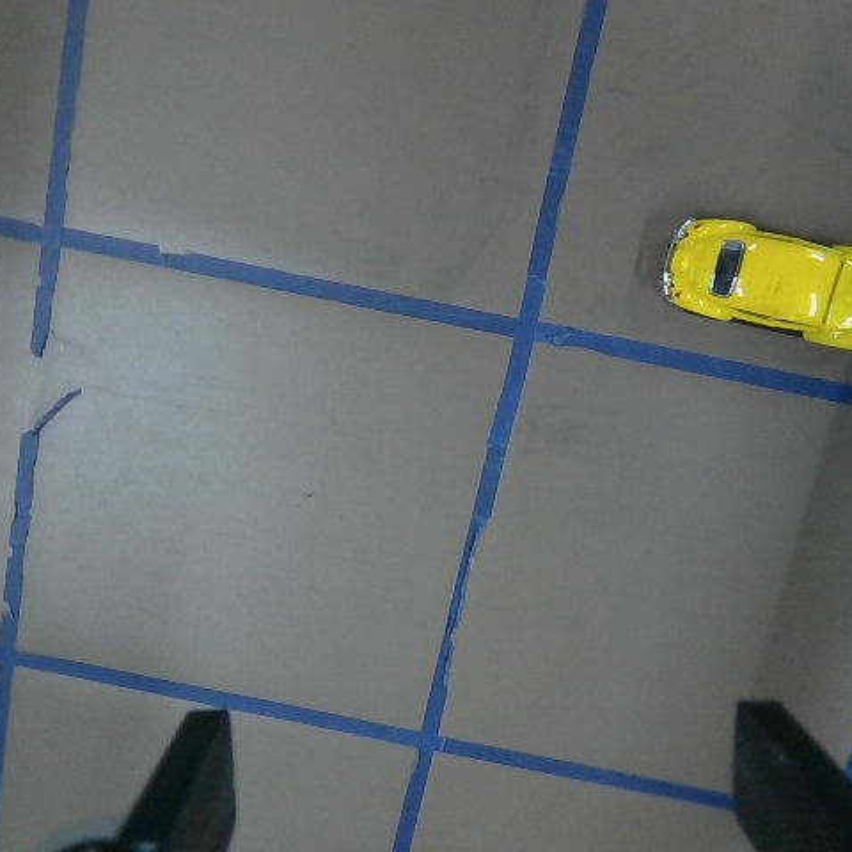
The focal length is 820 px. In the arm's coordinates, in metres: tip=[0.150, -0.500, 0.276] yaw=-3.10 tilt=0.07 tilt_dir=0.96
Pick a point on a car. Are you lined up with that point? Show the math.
Car: at (826, 293)
Going straight down, the gripper lands at: (464, 457)
Error right in the image ≈ 0.168 m
Error up in the image ≈ 0.083 m
Image right, in the arm's axes = (cos(yaw), sin(yaw)) = (cos(-3.10), sin(-3.10)) = (-0.999, -0.042)
Image up, in the arm's axes = (-sin(yaw), cos(yaw)) = (0.042, -0.999)
Move = error right * image right + error up * image up = 0.168 * (-0.999, -0.042) + 0.083 * (0.042, -0.999) = (-0.164, -0.090) m
Target = tip + move = (0.150, -0.500) + (-0.164, -0.090) = (-0.014, -0.590) m
Distance to move = sqrt((-0.164)^2 + (-0.090)^2) = 0.187 m
Lined up (within 0.02 m)? 0.187 >= 0.02, so no
